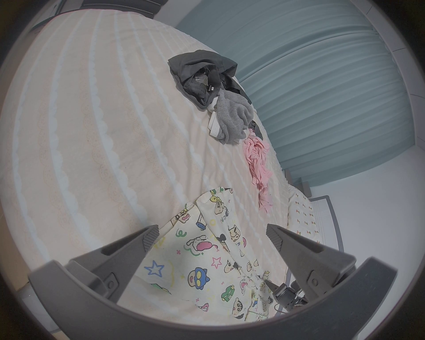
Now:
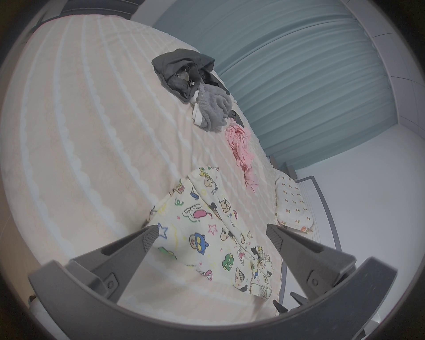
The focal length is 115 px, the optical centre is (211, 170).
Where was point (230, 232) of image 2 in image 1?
[235, 263]
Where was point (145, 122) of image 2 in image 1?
[150, 132]
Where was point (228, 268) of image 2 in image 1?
[227, 299]
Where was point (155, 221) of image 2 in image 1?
[150, 258]
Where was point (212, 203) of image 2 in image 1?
[221, 235]
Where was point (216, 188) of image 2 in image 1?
[227, 213]
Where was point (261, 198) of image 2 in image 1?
[273, 218]
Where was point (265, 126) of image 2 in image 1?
[283, 139]
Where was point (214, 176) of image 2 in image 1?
[227, 199]
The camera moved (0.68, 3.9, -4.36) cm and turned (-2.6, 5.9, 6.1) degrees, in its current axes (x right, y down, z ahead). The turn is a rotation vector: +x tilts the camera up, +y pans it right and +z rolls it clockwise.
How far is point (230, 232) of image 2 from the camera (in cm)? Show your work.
Match in image 1: (235, 263)
Lens distortion: too large to triangulate
Depth by eye: about 27.8 cm
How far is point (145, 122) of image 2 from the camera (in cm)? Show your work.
Match in image 1: (150, 132)
Lens distortion: too large to triangulate
Depth by eye: about 21.9 cm
